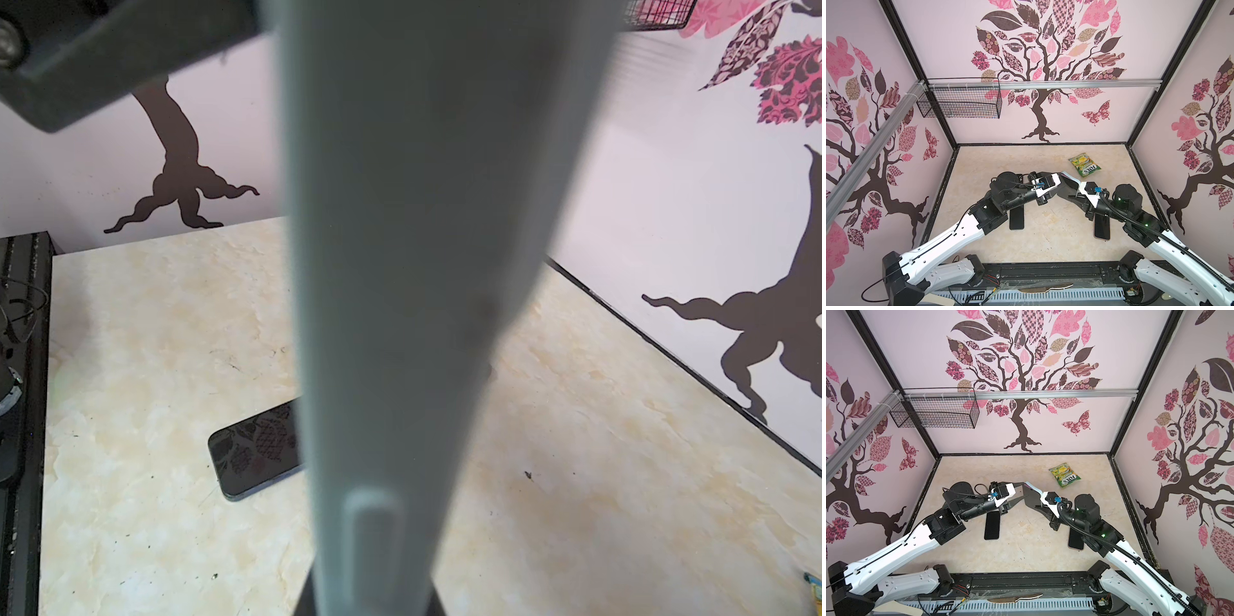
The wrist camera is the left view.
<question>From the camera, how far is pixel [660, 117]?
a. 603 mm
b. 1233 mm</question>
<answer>a. 603 mm</answer>
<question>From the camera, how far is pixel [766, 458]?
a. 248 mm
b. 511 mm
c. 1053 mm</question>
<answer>b. 511 mm</answer>
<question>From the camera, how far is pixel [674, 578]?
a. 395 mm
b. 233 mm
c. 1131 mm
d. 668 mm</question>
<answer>a. 395 mm</answer>
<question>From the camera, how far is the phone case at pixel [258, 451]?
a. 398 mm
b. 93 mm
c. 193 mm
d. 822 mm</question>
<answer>a. 398 mm</answer>
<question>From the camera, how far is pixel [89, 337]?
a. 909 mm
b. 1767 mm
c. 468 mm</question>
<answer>c. 468 mm</answer>
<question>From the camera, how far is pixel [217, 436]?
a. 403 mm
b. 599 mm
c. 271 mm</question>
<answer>a. 403 mm</answer>
